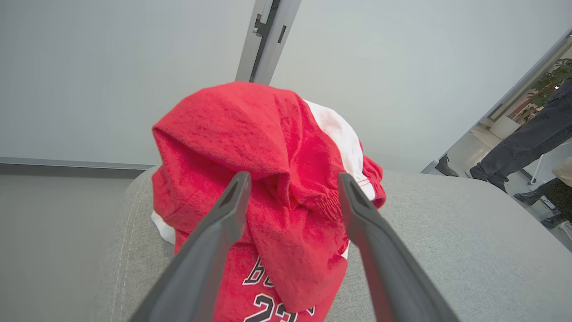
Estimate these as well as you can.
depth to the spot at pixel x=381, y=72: 59.8 cm
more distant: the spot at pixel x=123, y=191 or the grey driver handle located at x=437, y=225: Not in this picture
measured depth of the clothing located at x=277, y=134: 14.7 cm
